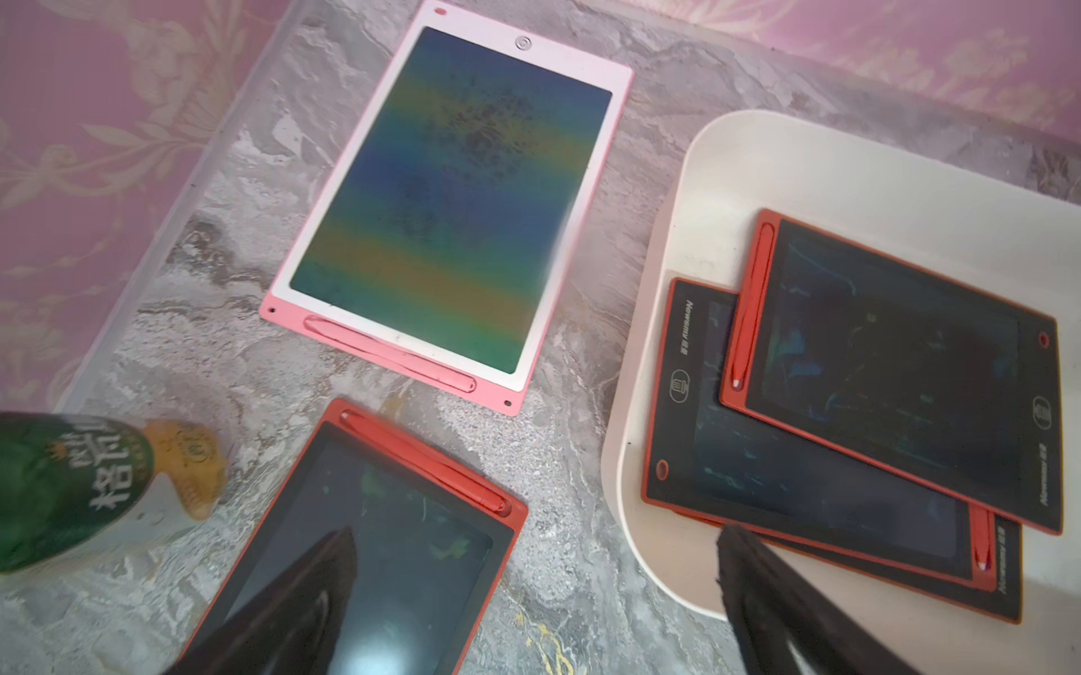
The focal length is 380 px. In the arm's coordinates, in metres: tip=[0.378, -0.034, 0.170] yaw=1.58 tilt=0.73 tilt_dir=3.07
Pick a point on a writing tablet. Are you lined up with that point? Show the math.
Writing tablet: pixel (437, 526)
Where the gripper would land, going straight down: (518, 481)
Gap right in the image ≈ -0.050 m
Gap up in the image ≈ -0.024 m
Image right, in the arm's axes = (cos(yaw), sin(yaw)) = (cos(1.58), sin(1.58)) = (-0.009, 1.000)
Image up, in the arm's axes = (-sin(yaw), cos(yaw)) = (-1.000, -0.009)
Move = gap right × image right + gap up × image up = -0.050 × (-0.009, 1.000) + (-0.024) × (-1.000, -0.009) = (0.024, -0.050) m
New position = tip + move = (0.378, -0.034) + (0.024, -0.050) = (0.402, -0.084) m
Length of the move = √(0.024² + (-0.050)²) = 0.055 m
Lined up (within 0.02 m)? 0.055 ≥ 0.02, so no
